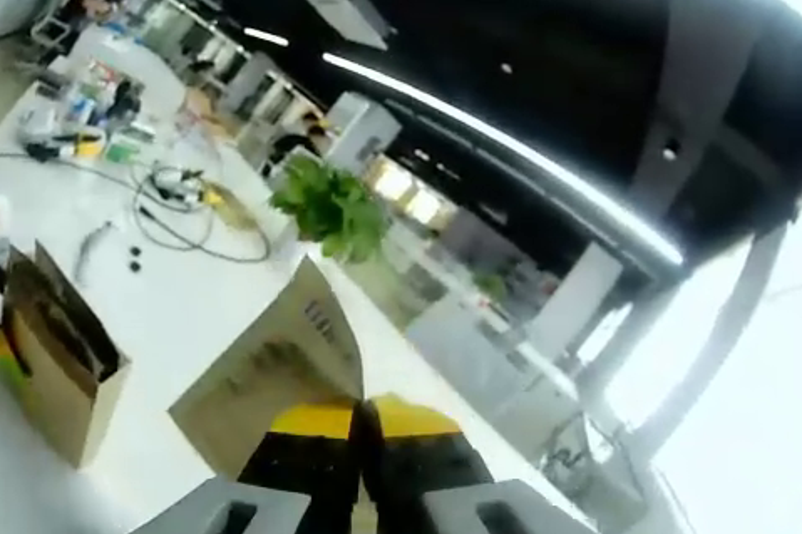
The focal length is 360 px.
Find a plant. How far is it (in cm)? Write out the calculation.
Pixel: (334, 208)
Opposite edges: (283, 187), (382, 237)
Size in pixels = sqrt((382 - 283)^2 + (237 - 187)^2) = 111 px
Physical size ≈ 30.2 cm
Depth = focal length * physical size / size in pixels = 360 * 30.2 / 111 = 97.9 cm
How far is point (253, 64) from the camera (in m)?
5.65
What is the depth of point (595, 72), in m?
2.04
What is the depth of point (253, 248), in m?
0.94
